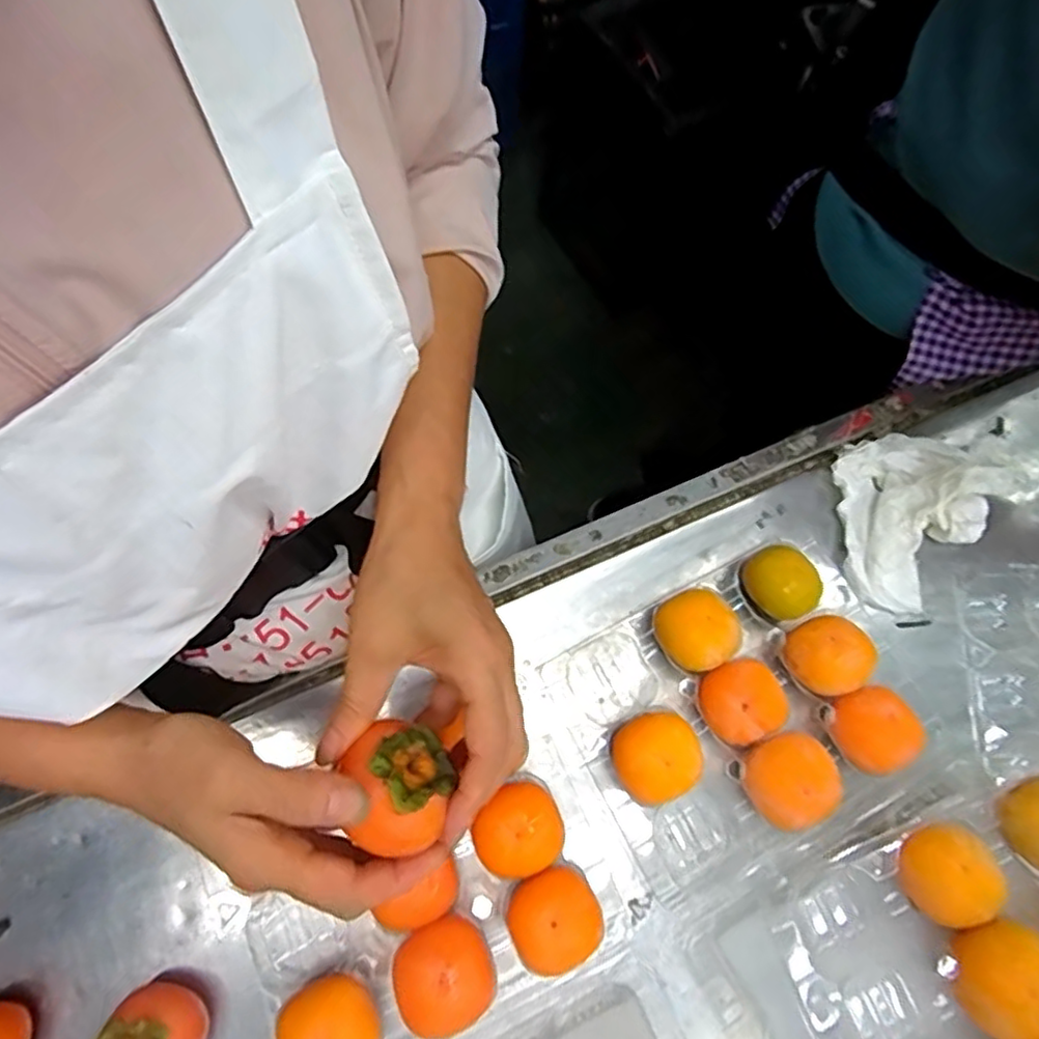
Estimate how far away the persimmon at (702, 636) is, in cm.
44.8
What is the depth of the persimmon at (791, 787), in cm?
41.8
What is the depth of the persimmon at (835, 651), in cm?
44.6
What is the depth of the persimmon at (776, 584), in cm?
46.3
